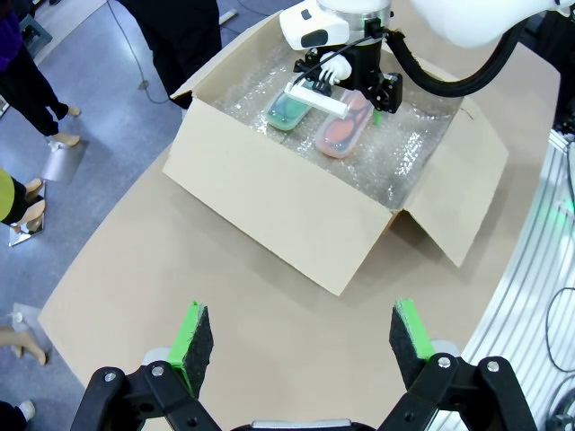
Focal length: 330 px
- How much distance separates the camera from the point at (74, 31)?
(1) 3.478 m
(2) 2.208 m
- 2
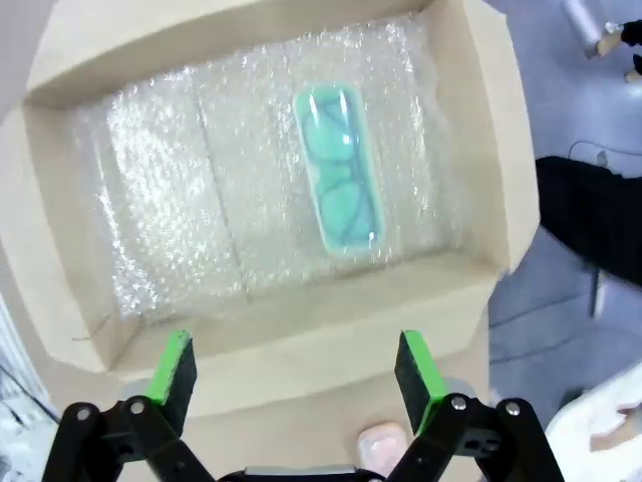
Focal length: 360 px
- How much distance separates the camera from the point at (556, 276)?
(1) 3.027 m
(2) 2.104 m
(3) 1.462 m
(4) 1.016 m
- 3
